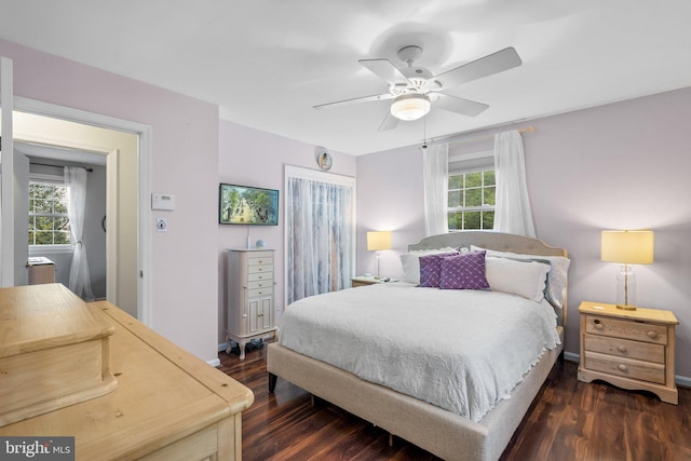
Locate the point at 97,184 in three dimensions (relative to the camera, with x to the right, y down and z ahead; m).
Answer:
(-4.37, -0.82, 5.81)

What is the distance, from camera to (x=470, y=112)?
8.17 feet

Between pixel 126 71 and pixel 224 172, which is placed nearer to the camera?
pixel 126 71

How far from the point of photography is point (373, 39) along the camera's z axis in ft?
6.64

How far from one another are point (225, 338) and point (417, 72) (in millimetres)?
3195

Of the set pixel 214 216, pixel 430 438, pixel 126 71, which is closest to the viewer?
pixel 430 438

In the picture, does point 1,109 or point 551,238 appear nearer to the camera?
point 1,109

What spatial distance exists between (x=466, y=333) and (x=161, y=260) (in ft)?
7.96

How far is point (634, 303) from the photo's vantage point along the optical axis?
281cm

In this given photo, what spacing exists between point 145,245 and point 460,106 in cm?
269

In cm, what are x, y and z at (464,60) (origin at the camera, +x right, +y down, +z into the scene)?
(83, -117, 228)

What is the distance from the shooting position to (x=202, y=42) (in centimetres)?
208

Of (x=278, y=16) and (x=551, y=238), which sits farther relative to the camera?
(x=551, y=238)

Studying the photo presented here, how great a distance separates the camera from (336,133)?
3.96 m

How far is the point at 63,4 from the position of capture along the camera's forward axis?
1.74 metres

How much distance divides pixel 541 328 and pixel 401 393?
1.37 metres

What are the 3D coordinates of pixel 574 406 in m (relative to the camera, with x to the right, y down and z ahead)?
(1.68, 1.29, 2.41)

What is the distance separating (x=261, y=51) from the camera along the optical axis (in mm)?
2174

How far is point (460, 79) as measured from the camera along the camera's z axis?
2.00 m

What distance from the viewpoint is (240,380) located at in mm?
2846

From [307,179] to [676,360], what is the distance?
4.12 meters

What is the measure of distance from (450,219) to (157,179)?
3247 millimetres

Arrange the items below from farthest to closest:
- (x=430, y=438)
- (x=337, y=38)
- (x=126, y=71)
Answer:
(x=126, y=71)
(x=337, y=38)
(x=430, y=438)
